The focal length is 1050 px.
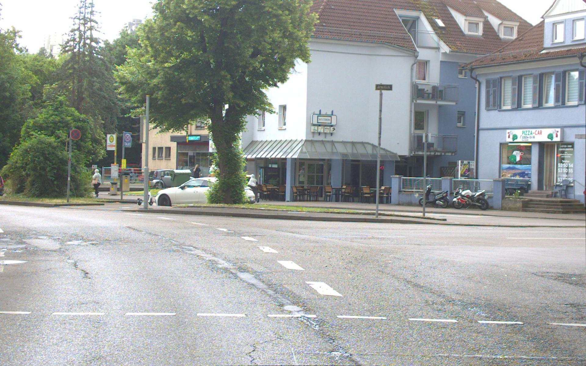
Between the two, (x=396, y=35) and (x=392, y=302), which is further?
(x=396, y=35)

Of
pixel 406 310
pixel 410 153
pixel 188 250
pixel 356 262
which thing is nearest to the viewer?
pixel 406 310

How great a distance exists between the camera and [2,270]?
14778mm

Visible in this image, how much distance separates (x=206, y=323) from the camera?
32.7ft

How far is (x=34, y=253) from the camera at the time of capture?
1766 centimetres

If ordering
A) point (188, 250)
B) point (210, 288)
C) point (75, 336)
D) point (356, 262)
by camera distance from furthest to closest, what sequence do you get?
1. point (188, 250)
2. point (356, 262)
3. point (210, 288)
4. point (75, 336)

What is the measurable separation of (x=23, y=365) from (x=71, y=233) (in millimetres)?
14872

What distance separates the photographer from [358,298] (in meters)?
12.3

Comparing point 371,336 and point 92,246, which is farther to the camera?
point 92,246

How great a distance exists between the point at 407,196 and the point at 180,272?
38243 mm

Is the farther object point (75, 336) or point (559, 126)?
point (559, 126)

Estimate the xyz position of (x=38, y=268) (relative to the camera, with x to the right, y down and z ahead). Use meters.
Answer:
(-3.65, 1.28, 15.11)

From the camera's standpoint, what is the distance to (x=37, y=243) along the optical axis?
64.6 feet

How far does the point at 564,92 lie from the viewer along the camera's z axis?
162 ft

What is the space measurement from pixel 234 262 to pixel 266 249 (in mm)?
2782

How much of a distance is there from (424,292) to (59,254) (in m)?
6.97

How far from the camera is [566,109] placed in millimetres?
49408

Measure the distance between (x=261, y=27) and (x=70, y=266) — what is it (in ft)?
81.3

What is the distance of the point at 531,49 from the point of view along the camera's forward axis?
52739 mm

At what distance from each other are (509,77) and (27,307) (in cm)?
4503

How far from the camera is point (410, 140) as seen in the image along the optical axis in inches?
2296

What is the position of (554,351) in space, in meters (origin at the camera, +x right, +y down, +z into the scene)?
(2.27, 1.47, 9.01)

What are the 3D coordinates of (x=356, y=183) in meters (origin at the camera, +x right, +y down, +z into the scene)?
(3.81, 0.26, 60.42)
